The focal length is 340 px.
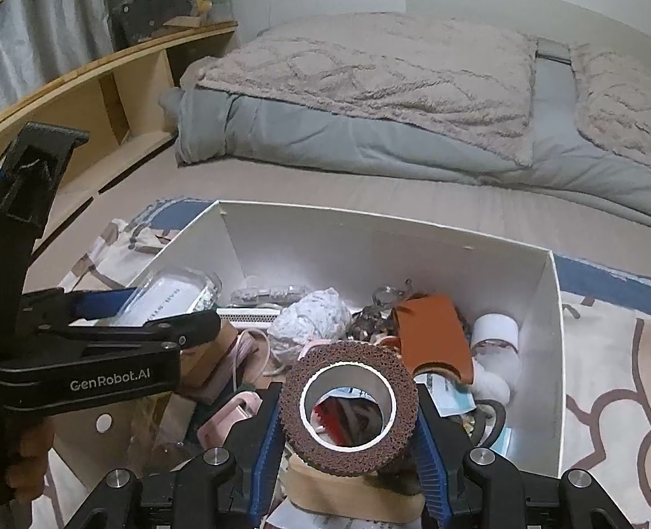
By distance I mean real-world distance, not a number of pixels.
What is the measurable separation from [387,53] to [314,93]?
7.29 inches

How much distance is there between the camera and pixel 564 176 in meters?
0.489

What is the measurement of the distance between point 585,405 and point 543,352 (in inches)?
4.50

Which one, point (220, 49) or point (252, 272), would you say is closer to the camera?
point (252, 272)

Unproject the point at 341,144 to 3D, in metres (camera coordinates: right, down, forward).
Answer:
(0.027, -0.224, 0.603)

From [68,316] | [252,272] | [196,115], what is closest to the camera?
[68,316]

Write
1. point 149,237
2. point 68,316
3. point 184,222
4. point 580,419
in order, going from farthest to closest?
point 184,222, point 149,237, point 580,419, point 68,316

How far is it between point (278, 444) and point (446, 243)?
20.9 centimetres

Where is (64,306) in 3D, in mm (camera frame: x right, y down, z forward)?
(-160, 20, 161)

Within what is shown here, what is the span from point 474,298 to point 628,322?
0.190 meters

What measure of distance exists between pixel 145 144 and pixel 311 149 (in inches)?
21.44

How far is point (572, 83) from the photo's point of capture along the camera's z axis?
0.563m

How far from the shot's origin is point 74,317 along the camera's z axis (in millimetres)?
171

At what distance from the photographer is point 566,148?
1.562ft

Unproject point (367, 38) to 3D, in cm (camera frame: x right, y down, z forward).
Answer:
(8.4, -51.4, 63.8)

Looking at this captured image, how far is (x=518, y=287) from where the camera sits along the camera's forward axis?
9.56 inches

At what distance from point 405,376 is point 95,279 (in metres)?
0.475

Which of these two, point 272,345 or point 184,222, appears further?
point 184,222

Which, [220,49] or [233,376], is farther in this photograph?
[220,49]

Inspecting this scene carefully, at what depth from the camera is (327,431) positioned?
0.679 ft

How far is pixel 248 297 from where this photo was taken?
0.985 ft

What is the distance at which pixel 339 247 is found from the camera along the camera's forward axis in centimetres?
30.1

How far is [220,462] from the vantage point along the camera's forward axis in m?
0.070
